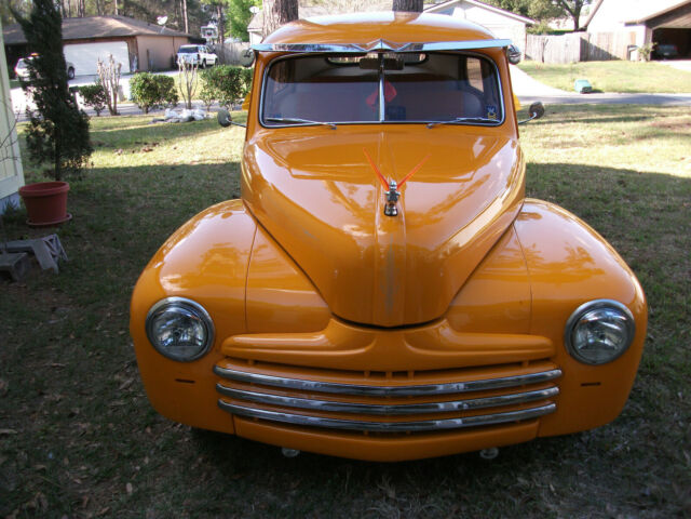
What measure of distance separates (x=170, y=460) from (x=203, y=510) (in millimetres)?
430

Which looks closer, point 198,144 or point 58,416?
point 58,416

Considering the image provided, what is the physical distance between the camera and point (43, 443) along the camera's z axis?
2861 mm

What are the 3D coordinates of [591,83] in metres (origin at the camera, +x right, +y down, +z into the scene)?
(10.22, -7.30, 23.20)

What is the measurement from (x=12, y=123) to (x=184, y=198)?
82.7 inches

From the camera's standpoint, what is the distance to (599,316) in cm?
215

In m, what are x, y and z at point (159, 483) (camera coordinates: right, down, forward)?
(-0.86, 1.04, 2.59)

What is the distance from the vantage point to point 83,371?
3533mm

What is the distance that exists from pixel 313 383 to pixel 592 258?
130 centimetres

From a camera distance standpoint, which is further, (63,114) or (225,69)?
(225,69)

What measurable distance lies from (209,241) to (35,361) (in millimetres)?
1906

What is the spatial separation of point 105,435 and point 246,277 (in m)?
1.37

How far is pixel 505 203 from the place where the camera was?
2588mm

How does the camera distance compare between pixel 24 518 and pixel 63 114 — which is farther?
pixel 63 114

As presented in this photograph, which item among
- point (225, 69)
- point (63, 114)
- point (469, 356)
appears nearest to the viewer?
point (469, 356)

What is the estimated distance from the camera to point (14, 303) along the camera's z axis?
4359 mm

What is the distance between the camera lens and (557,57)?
35.2m

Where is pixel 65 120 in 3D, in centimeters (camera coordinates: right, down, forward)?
(-335, -166, 668)

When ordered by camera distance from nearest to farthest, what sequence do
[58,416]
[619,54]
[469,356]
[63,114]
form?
[469,356]
[58,416]
[63,114]
[619,54]

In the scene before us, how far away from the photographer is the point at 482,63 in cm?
342

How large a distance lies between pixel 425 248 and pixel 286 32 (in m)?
2.19

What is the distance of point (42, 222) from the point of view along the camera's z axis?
598 cm

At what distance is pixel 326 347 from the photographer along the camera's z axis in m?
2.12
